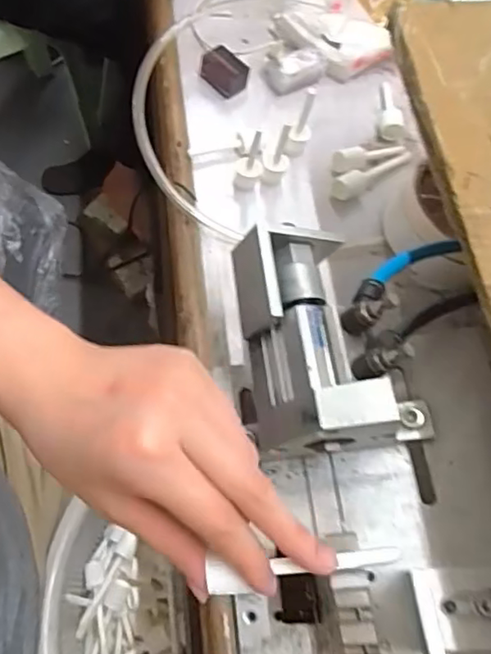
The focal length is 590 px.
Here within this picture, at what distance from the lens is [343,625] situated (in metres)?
0.297

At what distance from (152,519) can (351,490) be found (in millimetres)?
140

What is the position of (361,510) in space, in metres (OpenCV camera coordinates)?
(0.059, 0.098, 0.344)

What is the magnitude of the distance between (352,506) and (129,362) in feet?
0.533

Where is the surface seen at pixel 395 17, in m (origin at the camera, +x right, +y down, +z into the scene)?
(0.089, -0.191, 0.360)

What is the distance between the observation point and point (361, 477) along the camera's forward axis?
13.80 inches

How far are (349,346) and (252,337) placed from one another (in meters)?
0.057

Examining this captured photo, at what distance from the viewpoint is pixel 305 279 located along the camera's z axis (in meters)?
0.352

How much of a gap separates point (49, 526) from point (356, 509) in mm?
270

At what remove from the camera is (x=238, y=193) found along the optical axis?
46.5 centimetres

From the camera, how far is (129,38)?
85.3cm

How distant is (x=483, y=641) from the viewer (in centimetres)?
31.4

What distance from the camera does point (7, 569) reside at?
1.248 feet

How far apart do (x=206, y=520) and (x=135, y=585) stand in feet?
1.168

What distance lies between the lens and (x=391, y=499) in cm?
34.4

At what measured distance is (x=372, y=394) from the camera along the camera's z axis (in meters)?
0.295

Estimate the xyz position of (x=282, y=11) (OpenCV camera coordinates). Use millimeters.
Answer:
(31, -291, 522)
